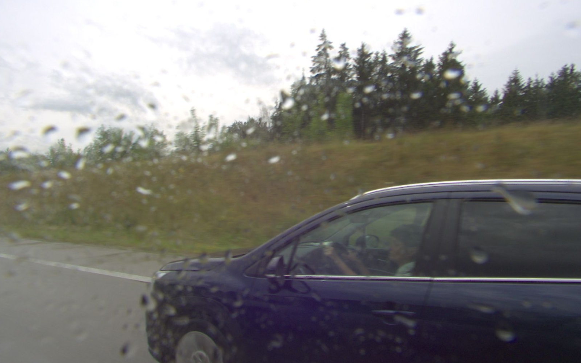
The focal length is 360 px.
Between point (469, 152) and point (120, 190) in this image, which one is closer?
point (469, 152)

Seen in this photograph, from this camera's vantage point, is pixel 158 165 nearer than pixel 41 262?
No

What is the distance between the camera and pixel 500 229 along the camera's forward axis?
176cm

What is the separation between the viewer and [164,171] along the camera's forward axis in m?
22.2

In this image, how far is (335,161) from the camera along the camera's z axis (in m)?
16.9

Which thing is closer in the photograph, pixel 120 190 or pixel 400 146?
pixel 400 146

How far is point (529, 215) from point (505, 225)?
0.11 meters

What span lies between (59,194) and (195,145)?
10450 millimetres

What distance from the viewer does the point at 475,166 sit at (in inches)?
524

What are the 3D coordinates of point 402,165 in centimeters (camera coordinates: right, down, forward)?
(456, -63, 1487)

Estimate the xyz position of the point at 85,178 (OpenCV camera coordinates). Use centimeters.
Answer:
(-1599, -26, 2701)

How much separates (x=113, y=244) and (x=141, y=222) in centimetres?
548

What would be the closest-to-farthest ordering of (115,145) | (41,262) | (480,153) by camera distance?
(41,262) → (480,153) → (115,145)

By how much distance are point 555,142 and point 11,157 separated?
52.8 meters

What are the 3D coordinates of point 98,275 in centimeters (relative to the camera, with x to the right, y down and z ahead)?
(-385, 180, 686)

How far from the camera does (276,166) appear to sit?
1827 centimetres

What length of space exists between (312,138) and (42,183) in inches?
961

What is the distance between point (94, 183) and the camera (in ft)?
83.8

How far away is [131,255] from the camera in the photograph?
31.3 feet

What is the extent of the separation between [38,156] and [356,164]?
142 feet

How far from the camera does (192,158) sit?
76.1 feet

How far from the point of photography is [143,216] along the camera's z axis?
18.1 m

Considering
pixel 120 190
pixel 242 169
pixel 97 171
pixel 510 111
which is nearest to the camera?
pixel 242 169
